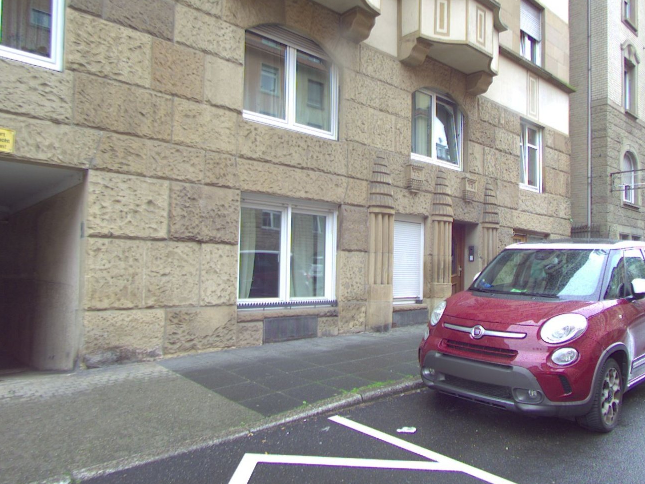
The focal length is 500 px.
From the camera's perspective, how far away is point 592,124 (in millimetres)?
17174

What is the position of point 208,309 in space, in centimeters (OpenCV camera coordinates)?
(-157, 89, 683)

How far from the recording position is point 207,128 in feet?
22.6

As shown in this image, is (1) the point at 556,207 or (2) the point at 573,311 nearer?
(2) the point at 573,311

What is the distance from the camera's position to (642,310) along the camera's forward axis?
4842 millimetres

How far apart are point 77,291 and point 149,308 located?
859 mm

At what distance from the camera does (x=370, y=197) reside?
29.3ft

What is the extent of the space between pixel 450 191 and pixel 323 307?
400cm

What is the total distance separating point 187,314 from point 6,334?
5267mm

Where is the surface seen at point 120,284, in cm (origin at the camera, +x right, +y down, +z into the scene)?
(-246, 50, 605)

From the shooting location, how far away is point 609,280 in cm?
473

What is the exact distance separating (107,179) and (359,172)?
4.30 metres

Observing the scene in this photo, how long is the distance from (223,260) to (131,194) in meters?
1.53

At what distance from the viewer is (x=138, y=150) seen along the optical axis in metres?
6.23

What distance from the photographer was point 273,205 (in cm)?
782

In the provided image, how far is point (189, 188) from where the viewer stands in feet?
21.9

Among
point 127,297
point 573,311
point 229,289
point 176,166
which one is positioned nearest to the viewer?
point 573,311

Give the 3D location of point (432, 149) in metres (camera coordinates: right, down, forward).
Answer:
(2.31, -1.87, 10.42)

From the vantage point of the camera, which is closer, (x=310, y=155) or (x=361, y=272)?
(x=310, y=155)

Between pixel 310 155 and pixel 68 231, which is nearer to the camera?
pixel 68 231

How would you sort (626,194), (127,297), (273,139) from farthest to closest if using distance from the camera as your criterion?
(626,194), (273,139), (127,297)

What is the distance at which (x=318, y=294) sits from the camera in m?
8.49

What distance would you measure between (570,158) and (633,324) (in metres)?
14.8
